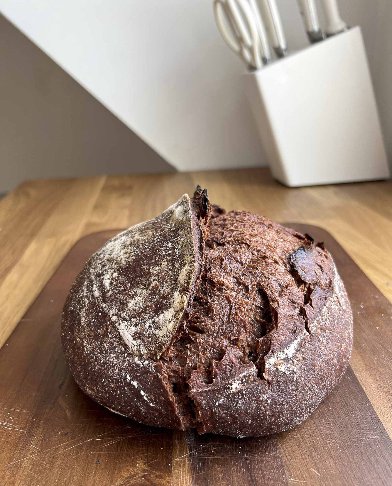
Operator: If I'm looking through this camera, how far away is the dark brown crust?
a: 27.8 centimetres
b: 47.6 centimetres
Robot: b
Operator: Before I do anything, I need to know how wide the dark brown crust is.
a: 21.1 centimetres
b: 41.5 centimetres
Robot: a
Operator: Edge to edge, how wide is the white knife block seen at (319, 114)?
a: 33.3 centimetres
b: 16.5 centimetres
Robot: b
